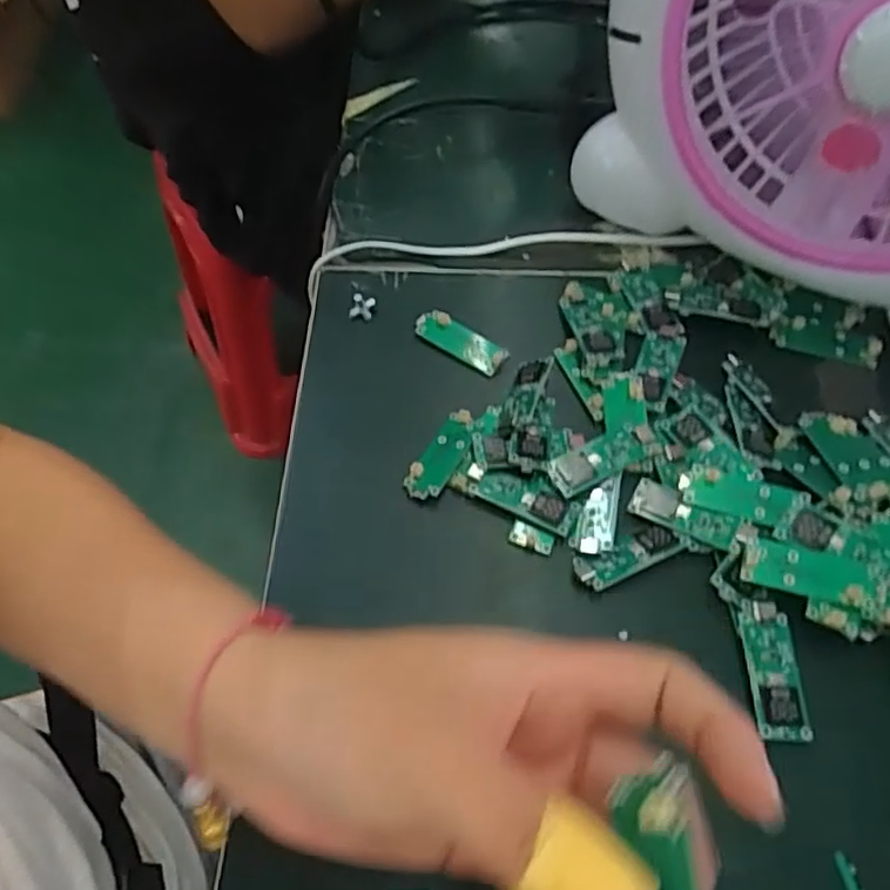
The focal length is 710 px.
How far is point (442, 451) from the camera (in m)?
0.330
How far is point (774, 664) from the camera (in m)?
0.271
